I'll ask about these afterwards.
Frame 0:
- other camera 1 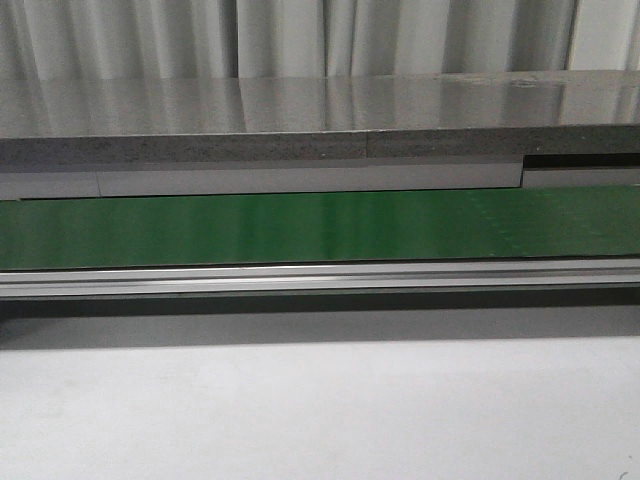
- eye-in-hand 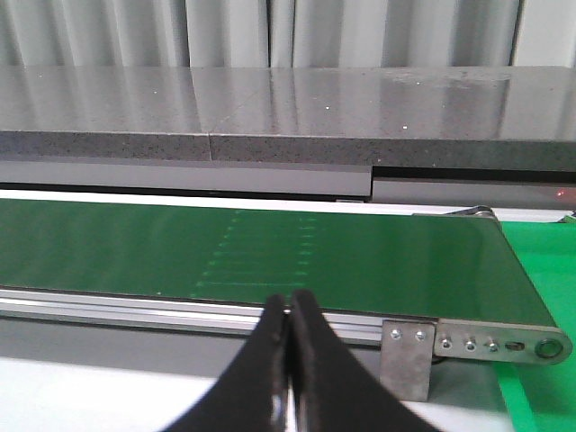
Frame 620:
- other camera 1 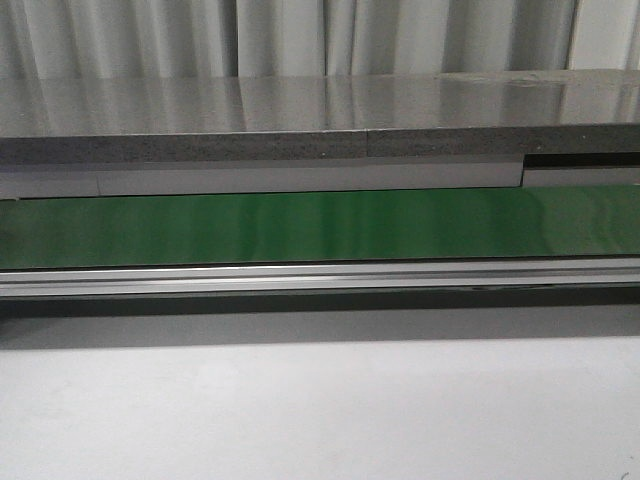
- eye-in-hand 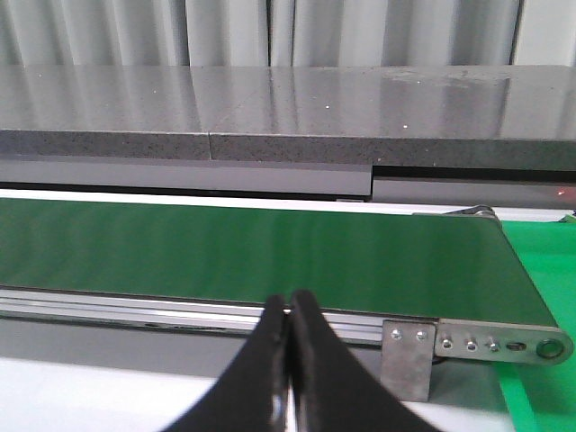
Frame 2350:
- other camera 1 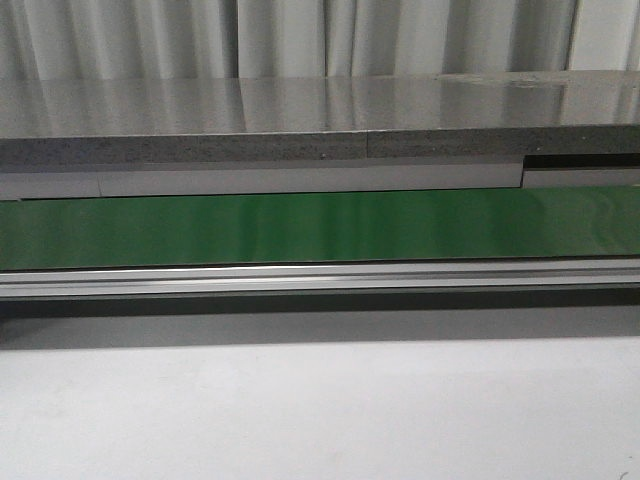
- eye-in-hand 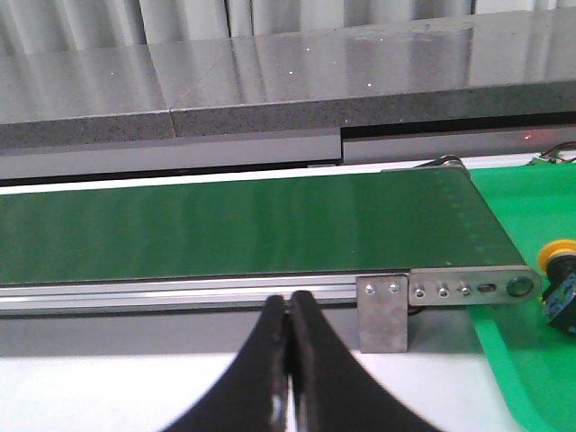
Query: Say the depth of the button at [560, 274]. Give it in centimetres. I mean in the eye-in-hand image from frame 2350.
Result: 33.0 centimeters
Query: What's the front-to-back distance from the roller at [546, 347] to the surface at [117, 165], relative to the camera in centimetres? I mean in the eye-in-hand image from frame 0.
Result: 36.8 centimeters
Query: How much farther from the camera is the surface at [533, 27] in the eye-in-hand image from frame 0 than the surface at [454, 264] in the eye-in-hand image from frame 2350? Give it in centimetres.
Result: 75.1 centimeters
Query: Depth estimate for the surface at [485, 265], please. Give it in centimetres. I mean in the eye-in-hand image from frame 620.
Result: 34.8 centimeters
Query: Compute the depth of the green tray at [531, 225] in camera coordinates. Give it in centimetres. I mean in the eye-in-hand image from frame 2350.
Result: 44.1 centimeters
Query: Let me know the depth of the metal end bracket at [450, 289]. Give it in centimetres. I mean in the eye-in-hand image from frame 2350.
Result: 28.9 centimeters
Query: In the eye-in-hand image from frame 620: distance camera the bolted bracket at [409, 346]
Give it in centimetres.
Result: 29.8 centimeters
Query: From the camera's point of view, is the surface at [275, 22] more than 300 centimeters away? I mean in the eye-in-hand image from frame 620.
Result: No
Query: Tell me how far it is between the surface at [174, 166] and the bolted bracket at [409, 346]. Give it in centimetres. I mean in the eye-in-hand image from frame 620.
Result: 44.5 centimeters
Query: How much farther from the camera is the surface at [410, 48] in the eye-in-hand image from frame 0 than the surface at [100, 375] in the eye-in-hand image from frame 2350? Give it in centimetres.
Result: 81.9 centimeters
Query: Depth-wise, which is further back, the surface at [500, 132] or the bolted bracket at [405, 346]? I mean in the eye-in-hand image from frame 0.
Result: The surface at [500, 132]
